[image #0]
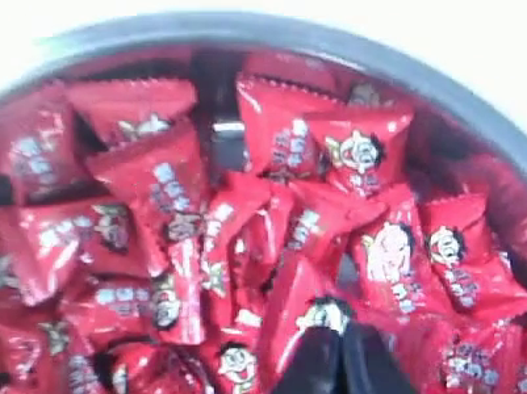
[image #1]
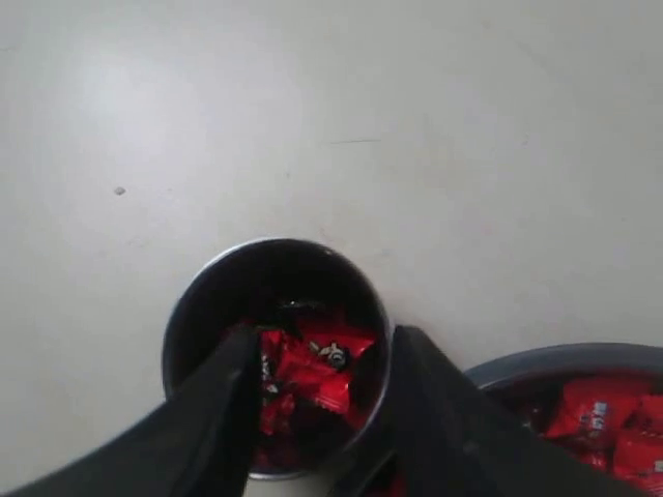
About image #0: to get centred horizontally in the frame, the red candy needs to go right.
